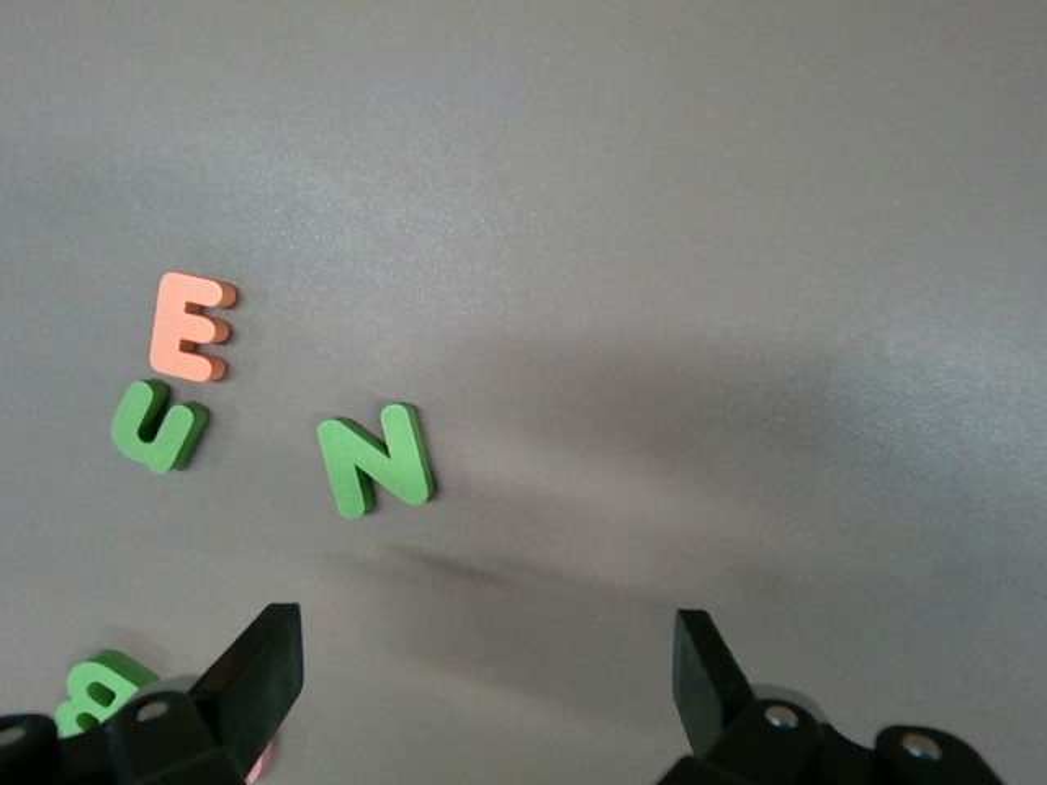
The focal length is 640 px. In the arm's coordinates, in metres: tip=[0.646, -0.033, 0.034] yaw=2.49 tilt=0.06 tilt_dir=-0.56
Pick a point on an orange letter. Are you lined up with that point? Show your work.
Orange letter: at (180, 327)
Where the gripper would land: (503, 584)
Offset right in the image ≈ -0.095 m
Offset up in the image ≈ 0.083 m
Image right, in the arm's axes = (cos(yaw), sin(yaw)) = (cos(2.49), sin(2.49)) = (-0.795, 0.606)
Image up, in the arm's axes = (-sin(yaw), cos(yaw)) = (-0.606, -0.795)
Move = offset right × image right + offset up × image up = -0.095 × (-0.795, 0.606) + 0.083 × (-0.606, -0.795) = (0.025, -0.124) m
New position = tip + move = (0.646, -0.033) + (0.025, -0.124) = (0.671, -0.157) m
Distance to move = √(0.025² + (-0.124)²) = 0.126 m
Lined up (within 0.02 m)? 0.126 ≥ 0.02, so no
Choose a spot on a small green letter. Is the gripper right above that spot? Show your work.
Small green letter: at (161, 445)
Where the gripper would land: (503, 584)
Offset right in the image ≈ -0.105 m
Offset up in the image ≈ 0.047 m
Image right, in the arm's axes = (cos(yaw), sin(yaw)) = (cos(2.49), sin(2.49)) = (-0.795, 0.606)
Image up, in the arm's axes = (-sin(yaw), cos(yaw)) = (-0.606, -0.795)
Move = offset right × image right + offset up × image up = -0.105 × (-0.795, 0.606) + 0.047 × (-0.606, -0.795) = (0.055, -0.101) m
New position = tip + move = (0.646, -0.033) + (0.055, -0.101) = (0.701, -0.134) m
Distance to move = √(0.055² + (-0.101)²) = 0.115 m
Lined up (within 0.02 m)? 0.115 ≥ 0.02, so no
